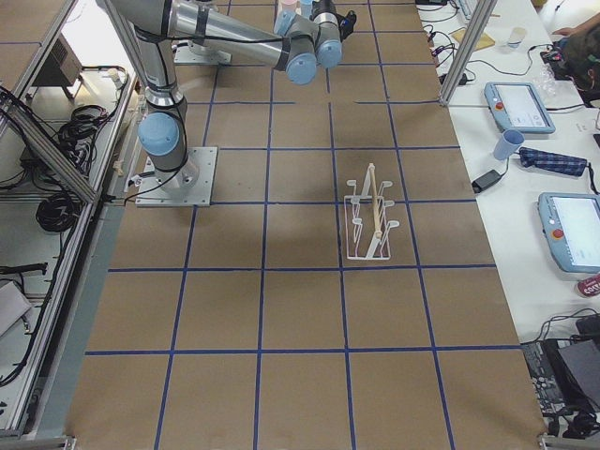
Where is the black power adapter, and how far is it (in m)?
(477, 185), 1.270 m
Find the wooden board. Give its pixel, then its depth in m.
(486, 40), 1.723 m
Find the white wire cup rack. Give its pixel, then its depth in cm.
(367, 226), 113.2 cm
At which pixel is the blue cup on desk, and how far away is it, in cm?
(511, 140), 130.7 cm
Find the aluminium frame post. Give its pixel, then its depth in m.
(482, 19), 1.098 m
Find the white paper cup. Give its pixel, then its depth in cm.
(516, 37), 167.4 cm
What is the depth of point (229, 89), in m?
1.459
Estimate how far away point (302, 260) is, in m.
1.078
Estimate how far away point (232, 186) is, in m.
1.220
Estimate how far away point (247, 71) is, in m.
1.515
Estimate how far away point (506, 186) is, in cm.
130.1
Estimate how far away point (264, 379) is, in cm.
91.2
